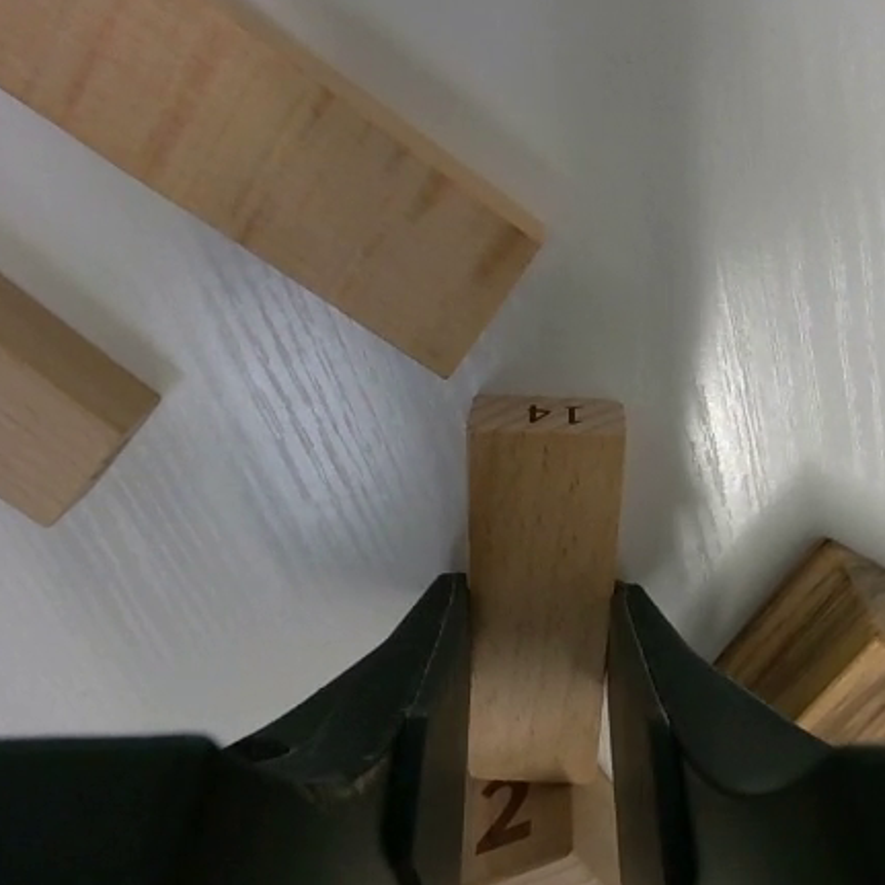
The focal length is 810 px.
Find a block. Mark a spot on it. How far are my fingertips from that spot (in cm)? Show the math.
Where the fingertips would meet: pixel (535, 601), depth ≈ 14.9 cm
Block: pixel (173, 79), depth ≈ 10.0 cm
Ahead = object depth - fingertip depth = 10.0 - 14.9 = -4.9 cm
Right of the fingertips ≈ -4.4 cm
Down from the fingertips ≈ -7.2 cm
Straight-line distance = sqrt(ahead^2 + right^2 + down^2) = sqrt((-4.9)^2 + (-4.4)^2 + (-7.2)^2) = 9.8 cm
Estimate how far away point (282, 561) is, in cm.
14.7
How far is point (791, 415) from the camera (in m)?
0.13
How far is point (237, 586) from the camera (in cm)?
15.0
